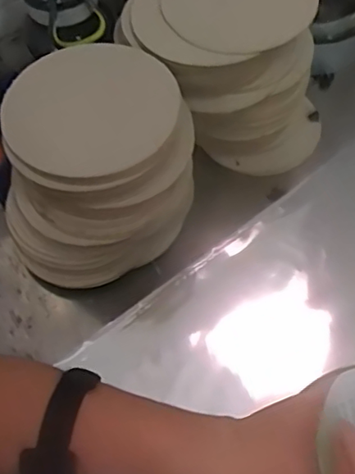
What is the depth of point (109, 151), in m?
0.454
